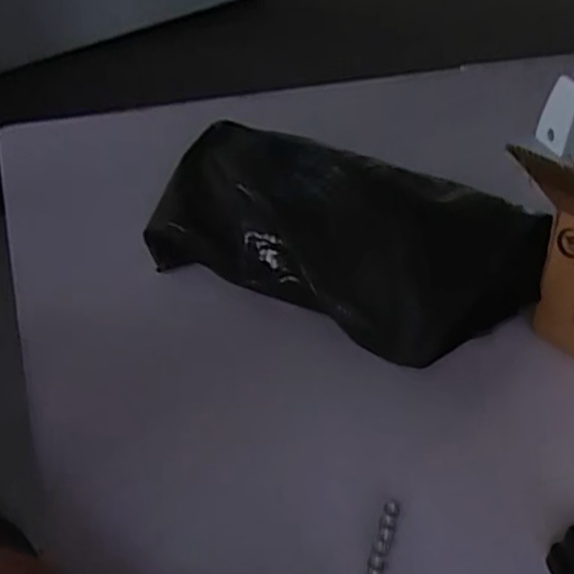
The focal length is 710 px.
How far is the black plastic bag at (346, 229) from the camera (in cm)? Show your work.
Edges: (173, 172), (534, 304)
Physical span ≈ 24.3 cm
Apparent span = √((534 - 173)² + (304 - 172)²) = 384 px
Depth = focal length × physical span / apparent span = 710 × 24.3 / 384 = 44.9 cm
